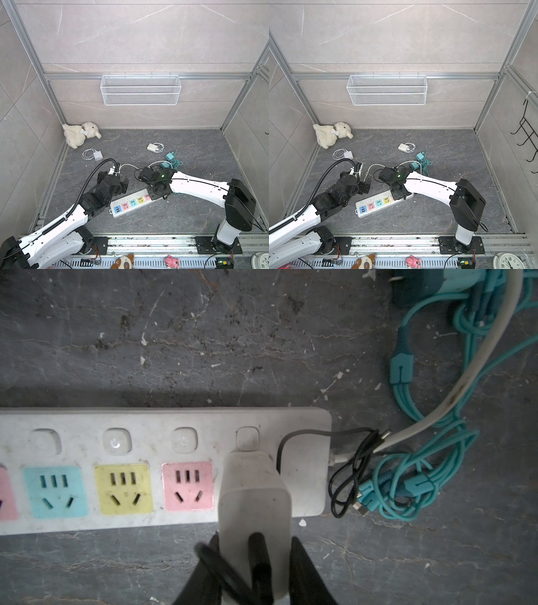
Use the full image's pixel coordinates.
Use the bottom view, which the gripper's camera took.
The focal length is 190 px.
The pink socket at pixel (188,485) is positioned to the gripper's left.
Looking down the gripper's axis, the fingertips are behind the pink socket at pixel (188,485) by 1.6 in.
